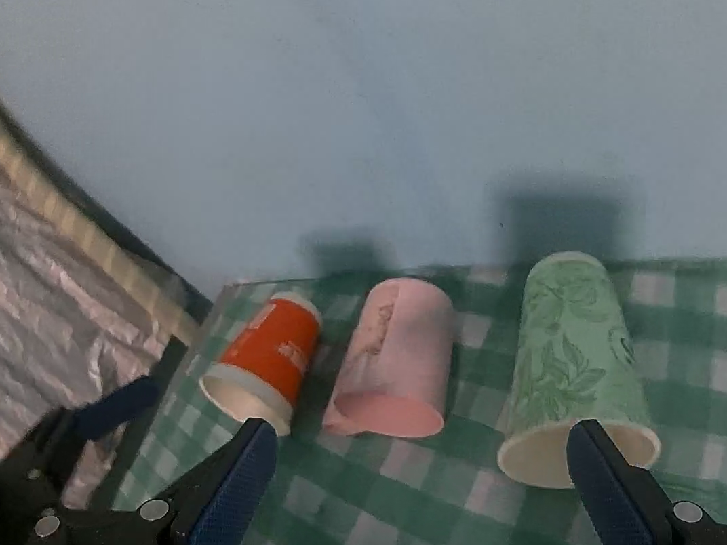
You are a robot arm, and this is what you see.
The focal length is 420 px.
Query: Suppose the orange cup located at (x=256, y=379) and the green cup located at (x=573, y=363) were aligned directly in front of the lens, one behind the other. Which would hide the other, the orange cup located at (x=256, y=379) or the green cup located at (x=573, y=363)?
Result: the green cup
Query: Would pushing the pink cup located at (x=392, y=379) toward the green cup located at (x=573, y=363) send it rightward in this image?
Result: yes
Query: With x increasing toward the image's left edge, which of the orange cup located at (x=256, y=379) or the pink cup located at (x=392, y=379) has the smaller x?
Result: the pink cup
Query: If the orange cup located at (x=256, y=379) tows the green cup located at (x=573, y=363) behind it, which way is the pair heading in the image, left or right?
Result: left
